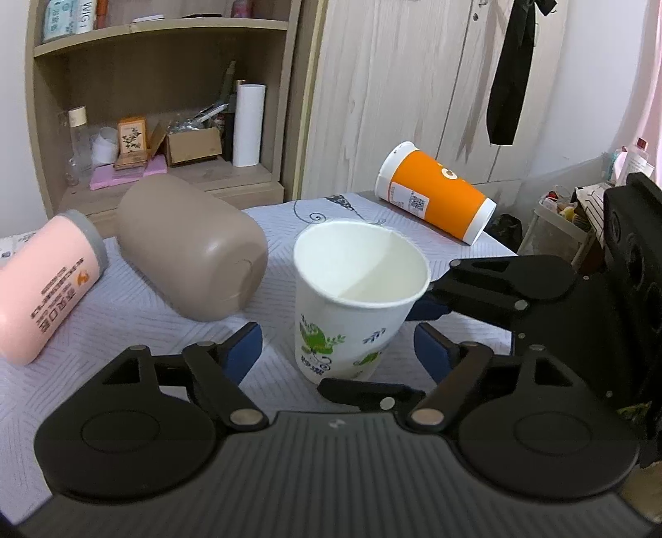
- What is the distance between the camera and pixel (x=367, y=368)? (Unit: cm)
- 15.8 cm
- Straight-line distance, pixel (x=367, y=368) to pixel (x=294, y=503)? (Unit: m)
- 0.126 m
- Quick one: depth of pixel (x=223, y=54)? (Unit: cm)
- 61.5 cm
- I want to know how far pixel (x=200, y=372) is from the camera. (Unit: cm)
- 7.9 cm
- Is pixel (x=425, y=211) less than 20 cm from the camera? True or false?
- False
